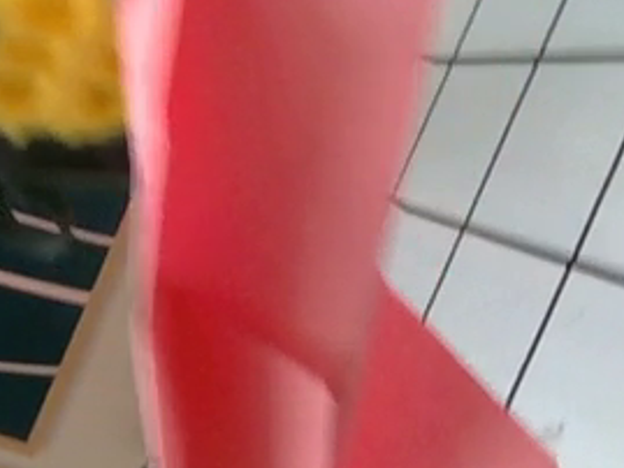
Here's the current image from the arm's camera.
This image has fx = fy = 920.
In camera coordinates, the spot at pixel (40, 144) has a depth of 19.2 centimeters.
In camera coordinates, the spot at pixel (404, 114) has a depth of 12.6 centimeters.
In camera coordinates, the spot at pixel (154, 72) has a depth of 13.3 centimeters.
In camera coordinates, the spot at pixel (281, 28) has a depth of 12.8 centimeters.
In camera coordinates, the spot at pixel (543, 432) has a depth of 38.8 centimeters.
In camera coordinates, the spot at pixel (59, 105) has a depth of 17.6 centimeters.
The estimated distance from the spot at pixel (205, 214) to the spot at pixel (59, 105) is 5.7 centimeters.
